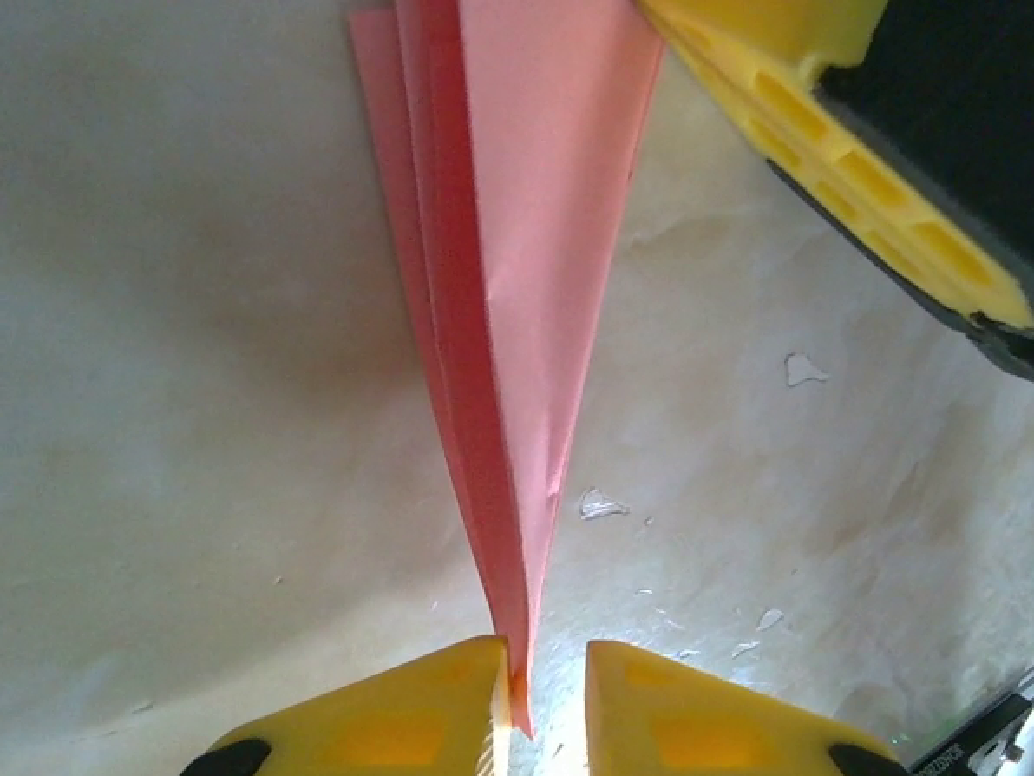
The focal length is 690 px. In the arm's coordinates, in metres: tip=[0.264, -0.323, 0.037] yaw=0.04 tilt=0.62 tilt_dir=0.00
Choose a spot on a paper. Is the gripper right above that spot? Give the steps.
Paper: pixel (507, 105)
Where the gripper would land: (466, 580)
Gap right in the picture ≈ 0.007 m
Gap up in the picture ≈ 0.070 m
Picture right, in the arm's axes = (cos(yaw), sin(yaw)) = (cos(0.04), sin(0.04)) = (0.999, 0.040)
Picture up, in the arm's axes = (-sin(yaw), cos(yaw)) = (-0.040, 0.999)
Move = gap right × picture right + gap up × picture up = 0.007 × (0.999, 0.040) + 0.070 × (-0.040, 0.999) = (0.004, 0.070) m
Target = tip + move = (0.264, -0.323) + (0.004, 0.070) = (0.268, -0.253) m
Length of the move = √(0.004² + 0.070²) = 0.070 m
Lined up (within 0.02 m)? 0.070 ≥ 0.02, so no
